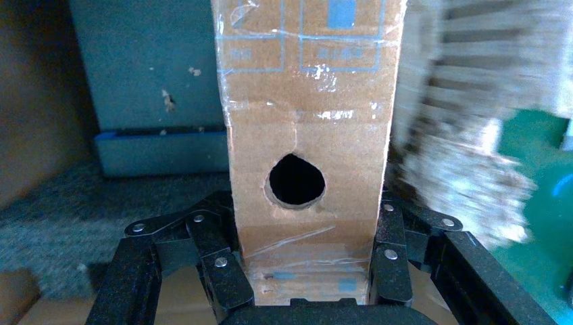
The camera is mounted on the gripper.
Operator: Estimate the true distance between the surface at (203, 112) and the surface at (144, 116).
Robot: 59 millimetres
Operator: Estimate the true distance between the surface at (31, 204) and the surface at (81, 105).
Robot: 115 millimetres
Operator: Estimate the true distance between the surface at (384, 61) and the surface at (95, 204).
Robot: 254 millimetres
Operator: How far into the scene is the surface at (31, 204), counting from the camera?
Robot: 239 millimetres
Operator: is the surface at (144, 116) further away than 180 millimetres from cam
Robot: Yes
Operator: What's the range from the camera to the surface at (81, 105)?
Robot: 304 millimetres
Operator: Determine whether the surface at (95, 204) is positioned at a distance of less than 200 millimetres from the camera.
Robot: No
